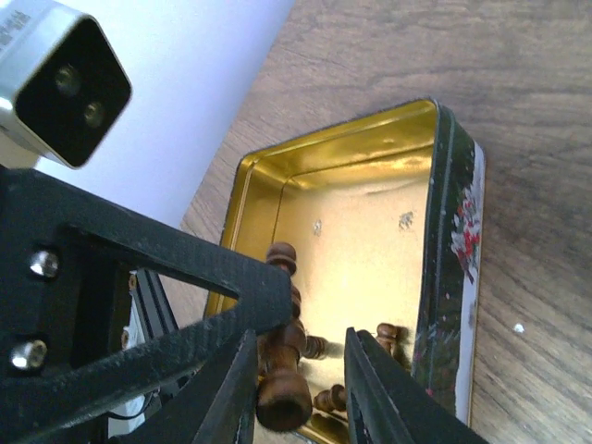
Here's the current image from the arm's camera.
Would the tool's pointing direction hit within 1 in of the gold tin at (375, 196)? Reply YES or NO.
NO
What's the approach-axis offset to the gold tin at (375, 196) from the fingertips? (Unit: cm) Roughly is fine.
16 cm
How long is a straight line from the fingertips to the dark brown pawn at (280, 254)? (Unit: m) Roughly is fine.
0.04 m
